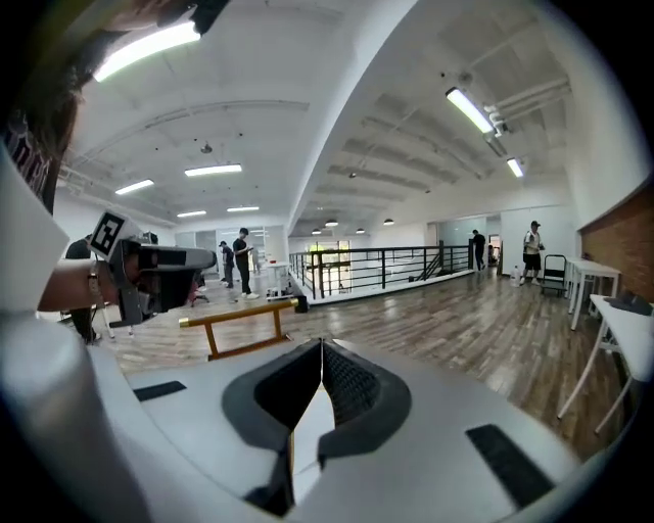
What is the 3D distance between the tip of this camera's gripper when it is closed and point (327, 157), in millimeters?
2037

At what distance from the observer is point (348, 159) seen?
3.748 meters

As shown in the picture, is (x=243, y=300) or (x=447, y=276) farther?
(x=447, y=276)

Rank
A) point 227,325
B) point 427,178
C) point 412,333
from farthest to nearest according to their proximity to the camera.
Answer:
point 427,178, point 227,325, point 412,333

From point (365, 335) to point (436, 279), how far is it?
129.88 inches

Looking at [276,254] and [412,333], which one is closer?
[412,333]

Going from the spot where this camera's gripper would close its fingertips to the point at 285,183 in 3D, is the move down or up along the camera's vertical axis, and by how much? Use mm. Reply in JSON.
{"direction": "up", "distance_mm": 2945}

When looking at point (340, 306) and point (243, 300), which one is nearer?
point (340, 306)

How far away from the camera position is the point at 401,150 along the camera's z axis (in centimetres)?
324.2

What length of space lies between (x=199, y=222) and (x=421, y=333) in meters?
8.065

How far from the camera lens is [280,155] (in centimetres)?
340.5

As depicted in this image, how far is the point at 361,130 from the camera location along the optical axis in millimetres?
2611

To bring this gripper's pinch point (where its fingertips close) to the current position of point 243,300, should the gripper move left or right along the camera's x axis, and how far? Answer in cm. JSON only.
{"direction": "left", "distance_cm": 180.3}

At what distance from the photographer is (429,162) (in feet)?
11.814

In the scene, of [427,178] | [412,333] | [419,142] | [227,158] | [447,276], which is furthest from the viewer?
[427,178]

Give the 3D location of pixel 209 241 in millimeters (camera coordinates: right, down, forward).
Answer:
(-4850, -994, 5706)

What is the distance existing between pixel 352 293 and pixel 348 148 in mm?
3476

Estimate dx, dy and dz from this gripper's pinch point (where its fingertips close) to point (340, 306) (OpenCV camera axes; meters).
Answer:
(0.315, 0.688, 2.523)

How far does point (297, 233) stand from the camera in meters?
6.304

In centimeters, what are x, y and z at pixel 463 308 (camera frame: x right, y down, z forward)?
(219.9, 69.6, 187.1)

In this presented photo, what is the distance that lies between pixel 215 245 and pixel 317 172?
590.7cm

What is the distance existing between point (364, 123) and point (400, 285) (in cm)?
348.7

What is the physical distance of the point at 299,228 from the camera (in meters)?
6.221

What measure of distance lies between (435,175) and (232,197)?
25.696 ft

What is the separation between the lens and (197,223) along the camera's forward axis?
216.27 inches

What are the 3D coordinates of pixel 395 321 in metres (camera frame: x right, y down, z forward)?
(0.987, 0.768, 1.906)

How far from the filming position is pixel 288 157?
3.522 meters
